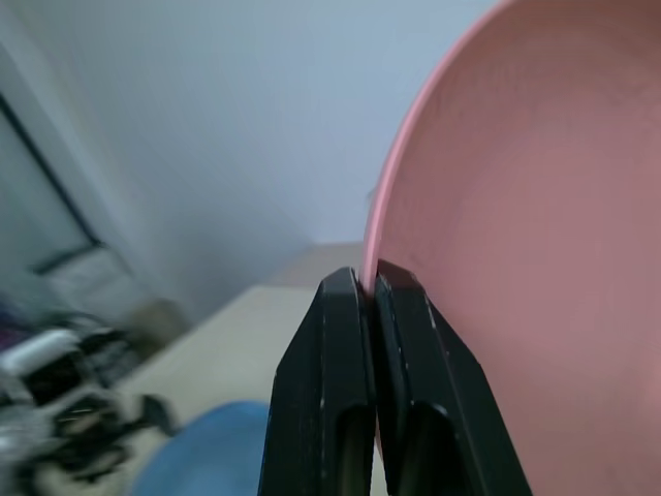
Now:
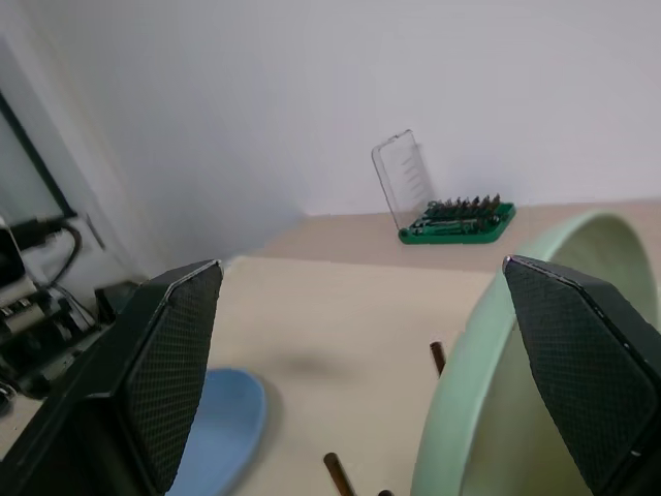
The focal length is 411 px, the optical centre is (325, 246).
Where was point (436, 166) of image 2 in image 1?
hidden
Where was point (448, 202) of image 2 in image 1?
hidden
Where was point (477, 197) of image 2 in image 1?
hidden
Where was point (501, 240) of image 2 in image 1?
hidden
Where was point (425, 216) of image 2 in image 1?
hidden
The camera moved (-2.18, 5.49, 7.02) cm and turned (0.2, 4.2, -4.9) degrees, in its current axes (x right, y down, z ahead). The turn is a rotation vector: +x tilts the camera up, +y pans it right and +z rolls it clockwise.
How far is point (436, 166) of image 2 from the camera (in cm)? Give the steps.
Same point in image 1: hidden, so can't triangulate
Depth ≈ 70.3 cm
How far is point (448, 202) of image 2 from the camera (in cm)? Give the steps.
Same point in image 1: hidden, so can't triangulate
Depth ≈ 70.4 cm
